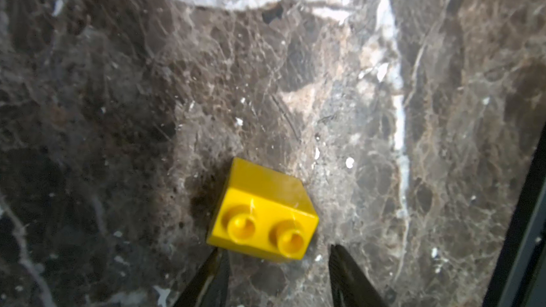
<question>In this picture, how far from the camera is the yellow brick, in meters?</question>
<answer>0.070 m</answer>
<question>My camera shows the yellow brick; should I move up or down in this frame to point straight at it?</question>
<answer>up</answer>
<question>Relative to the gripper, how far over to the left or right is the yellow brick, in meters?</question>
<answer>left by 0.004 m</answer>
